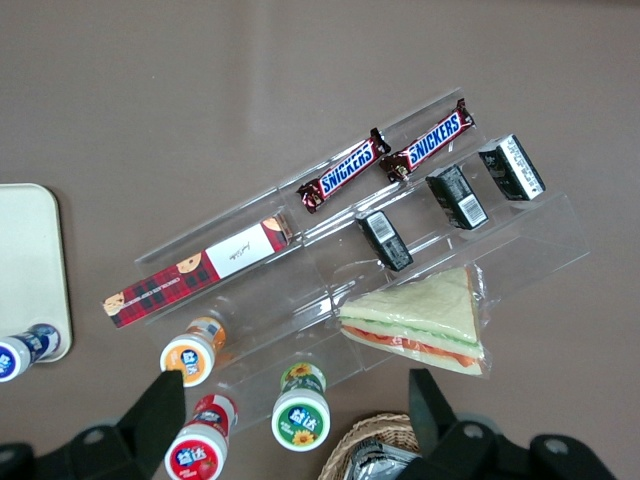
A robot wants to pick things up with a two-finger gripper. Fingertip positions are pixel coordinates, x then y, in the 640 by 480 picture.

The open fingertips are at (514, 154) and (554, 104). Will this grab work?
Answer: No

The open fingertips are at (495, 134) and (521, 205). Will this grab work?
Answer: Yes

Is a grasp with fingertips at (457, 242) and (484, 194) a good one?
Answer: Yes

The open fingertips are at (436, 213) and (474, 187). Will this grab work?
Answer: Yes

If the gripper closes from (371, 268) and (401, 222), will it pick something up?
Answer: Yes

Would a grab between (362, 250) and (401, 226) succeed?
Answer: Yes

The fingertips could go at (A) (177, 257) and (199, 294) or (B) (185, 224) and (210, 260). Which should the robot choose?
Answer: A

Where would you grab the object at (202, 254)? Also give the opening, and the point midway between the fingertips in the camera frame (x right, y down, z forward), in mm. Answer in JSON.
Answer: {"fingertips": [[192, 247], [215, 290]], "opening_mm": 62, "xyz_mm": [-153, 36, 489]}

